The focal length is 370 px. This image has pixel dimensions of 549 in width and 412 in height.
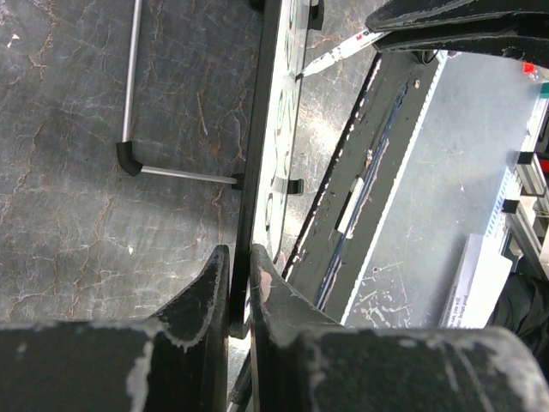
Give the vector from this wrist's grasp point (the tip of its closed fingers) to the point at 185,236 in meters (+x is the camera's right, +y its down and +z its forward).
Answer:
(-0.058, 0.006, 0.148)

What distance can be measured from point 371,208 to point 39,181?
0.36m

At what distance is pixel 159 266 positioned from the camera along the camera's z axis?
283 mm

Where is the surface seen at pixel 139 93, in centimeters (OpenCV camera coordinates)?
(-9.6, -8.0, 25.6)

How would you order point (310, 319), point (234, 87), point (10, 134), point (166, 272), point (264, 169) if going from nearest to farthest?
point (310, 319) < point (264, 169) < point (10, 134) < point (166, 272) < point (234, 87)

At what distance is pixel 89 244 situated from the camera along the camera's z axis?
24.5 cm

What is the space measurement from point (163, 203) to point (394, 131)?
32.4cm

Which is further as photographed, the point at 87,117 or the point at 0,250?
the point at 87,117

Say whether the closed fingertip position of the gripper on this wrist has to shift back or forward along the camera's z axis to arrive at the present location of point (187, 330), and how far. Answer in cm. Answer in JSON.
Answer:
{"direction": "back", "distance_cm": 7.9}

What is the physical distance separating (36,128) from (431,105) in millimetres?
499

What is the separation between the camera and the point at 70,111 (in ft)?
0.74

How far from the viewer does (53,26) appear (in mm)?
214

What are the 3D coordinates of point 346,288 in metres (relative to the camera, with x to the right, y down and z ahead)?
(0.085, 0.099, 0.452)

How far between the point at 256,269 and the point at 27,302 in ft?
0.63

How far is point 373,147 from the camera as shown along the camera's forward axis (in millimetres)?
458

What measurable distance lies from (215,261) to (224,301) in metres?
0.03

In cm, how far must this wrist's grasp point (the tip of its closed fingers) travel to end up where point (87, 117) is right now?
15.9

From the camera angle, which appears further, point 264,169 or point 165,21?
point 165,21

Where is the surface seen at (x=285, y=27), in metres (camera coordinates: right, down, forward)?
(0.004, -0.063, 0.131)

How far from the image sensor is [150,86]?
26.1 cm

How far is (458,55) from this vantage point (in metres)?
0.57

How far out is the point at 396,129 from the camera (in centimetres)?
48.5

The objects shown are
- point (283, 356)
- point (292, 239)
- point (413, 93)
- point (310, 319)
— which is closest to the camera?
point (283, 356)

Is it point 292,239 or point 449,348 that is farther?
point 292,239

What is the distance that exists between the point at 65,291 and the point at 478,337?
10.27 inches

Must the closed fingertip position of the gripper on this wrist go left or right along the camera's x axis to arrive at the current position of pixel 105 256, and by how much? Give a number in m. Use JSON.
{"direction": "left", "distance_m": 0.105}

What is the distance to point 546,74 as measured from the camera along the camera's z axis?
820 millimetres
